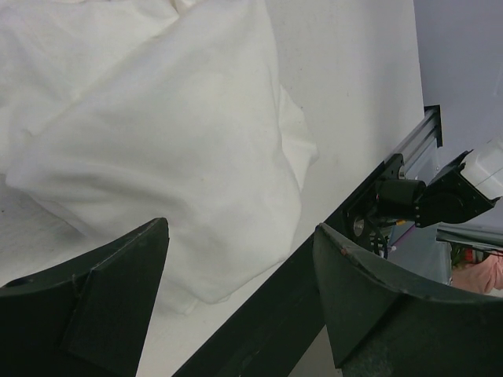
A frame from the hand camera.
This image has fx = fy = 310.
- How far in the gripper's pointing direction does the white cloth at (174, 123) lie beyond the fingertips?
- Approx. 3.2 inches
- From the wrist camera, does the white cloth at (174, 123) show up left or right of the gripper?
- Left
